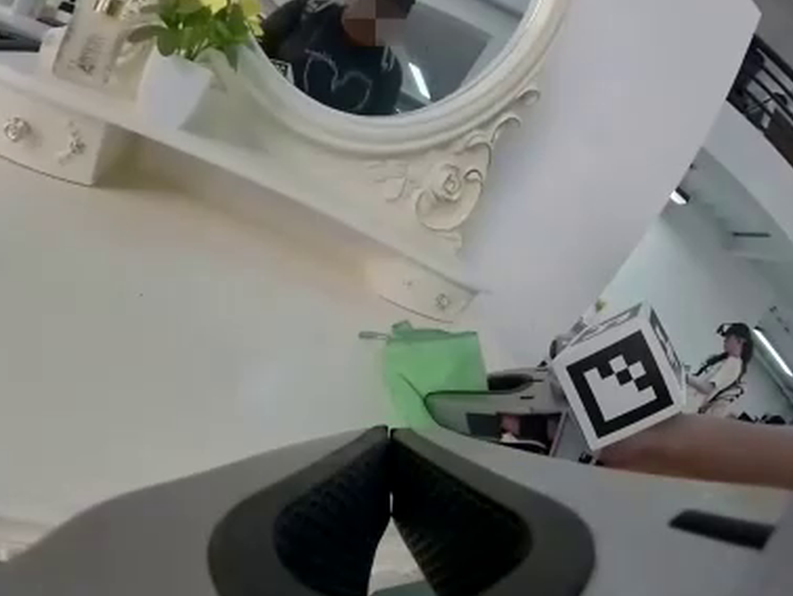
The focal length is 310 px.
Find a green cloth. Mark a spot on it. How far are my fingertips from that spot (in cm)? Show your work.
Where the fingertips would meet: pixel (402, 422), depth ≈ 11.0 cm
Green cloth: pixel (422, 362), depth ≈ 28.5 cm
Forward = object depth - fingertip depth = 28.5 - 11.0 = 17.5 cm
Right of the fingertips ≈ 3.1 cm
Down from the fingertips ≈ 2.6 cm
Distance = √(forward² + right² + down²) = √(17.5² + 3.1² + 2.6²) = 18.0 cm
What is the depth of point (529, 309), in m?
0.748
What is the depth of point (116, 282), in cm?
20.0
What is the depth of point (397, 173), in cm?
48.5
